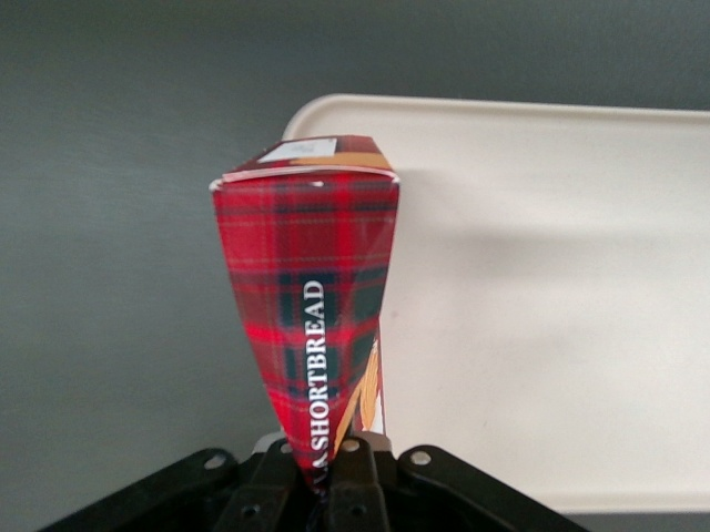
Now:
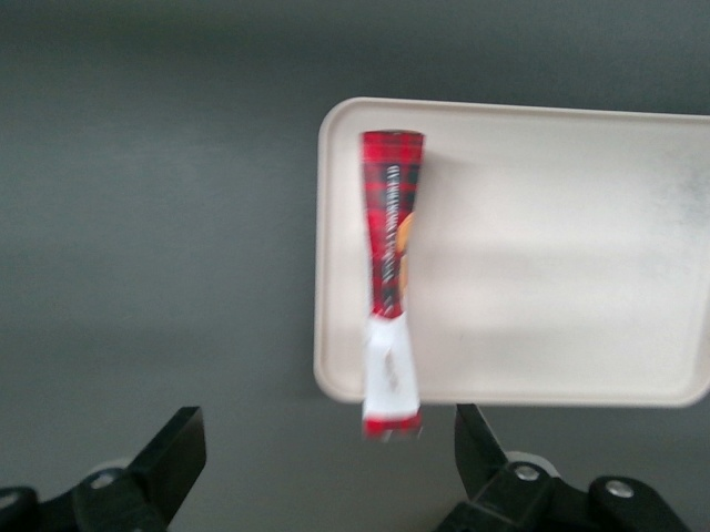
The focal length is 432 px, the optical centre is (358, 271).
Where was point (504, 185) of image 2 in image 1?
[540, 215]
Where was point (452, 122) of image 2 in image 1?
[468, 128]
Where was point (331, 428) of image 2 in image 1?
out of view
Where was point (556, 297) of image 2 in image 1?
[610, 363]
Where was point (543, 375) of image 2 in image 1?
[592, 465]
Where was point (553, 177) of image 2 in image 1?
[607, 203]
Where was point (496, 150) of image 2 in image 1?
[530, 166]
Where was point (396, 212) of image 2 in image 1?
moved
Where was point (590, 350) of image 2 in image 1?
[656, 431]
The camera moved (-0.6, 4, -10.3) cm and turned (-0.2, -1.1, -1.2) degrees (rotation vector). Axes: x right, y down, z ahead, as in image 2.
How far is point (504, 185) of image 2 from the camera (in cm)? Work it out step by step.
Match in image 1: (540, 215)
Lens distortion: small
Corrected for the turn = (540, 215) rotated by (0.2, 1.1, 1.2) degrees = (551, 217)
Parallax in x = 551 - 504 = 47 px
Pixels from centre = 551 - 358 = 193 px
Depth = (focal length × move right - pixels from centre × move ahead) / parallax = (432 × (-0.6) - 193 × (-10.3)) / 47 = (-259.2 - (-1987.9)) / 47 = 1728.7 / 47 = 36.8 cm
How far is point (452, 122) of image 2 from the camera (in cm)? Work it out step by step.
Match in image 1: (468, 128)
Lens distortion: small
Corrected for the turn = (468, 128) rotated by (0.2, 1.1, 1.2) degrees = (480, 128)
Parallax in x = 480 - 452 = 28 px
Pixels from centre = 480 - 358 = 122 px
Depth = (focal length × move right - pixels from centre × move ahead) / parallax = (432 × (-0.6) - 122 × (-10.3)) / 28 = (-259.2 - (-1256.6)) / 28 = 997.4 / 28 = 35.6 cm
